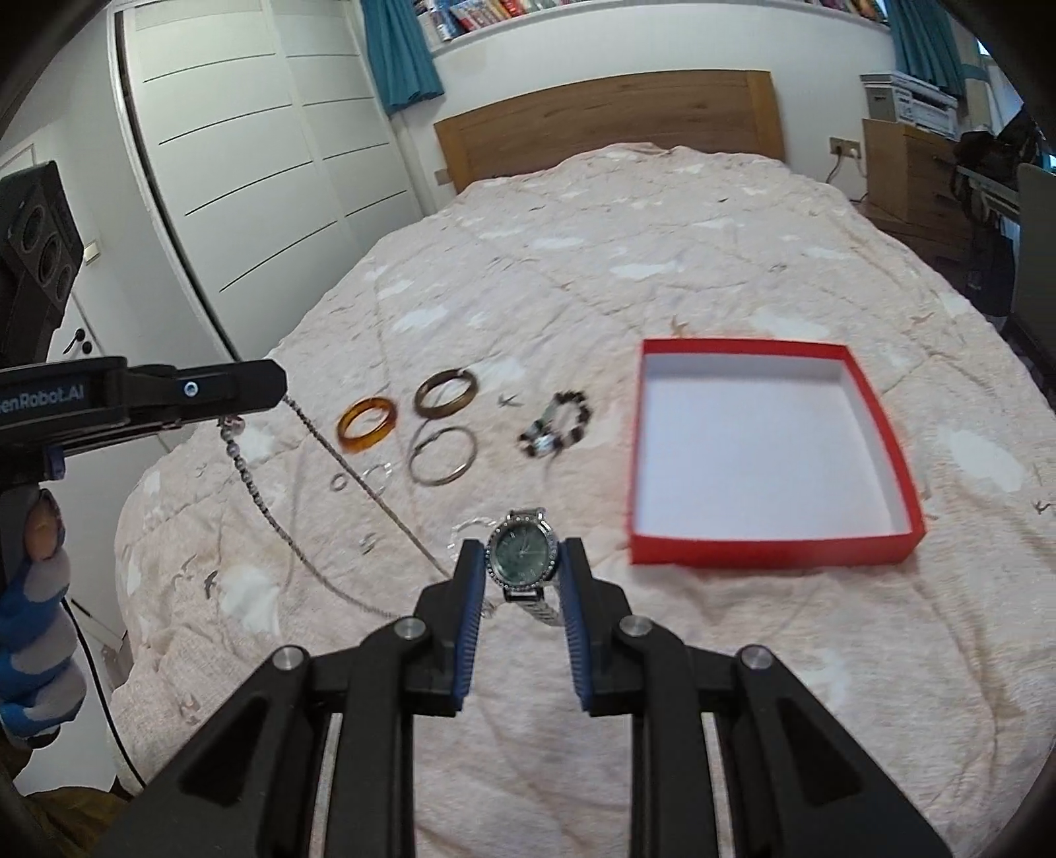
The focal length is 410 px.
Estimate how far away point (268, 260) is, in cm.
109.4
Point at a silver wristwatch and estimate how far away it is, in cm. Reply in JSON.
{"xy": [520, 556], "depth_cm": 11.3}
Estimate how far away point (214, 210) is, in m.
0.842
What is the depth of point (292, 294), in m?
1.220
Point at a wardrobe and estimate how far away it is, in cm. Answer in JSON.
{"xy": [264, 152], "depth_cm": 94.8}
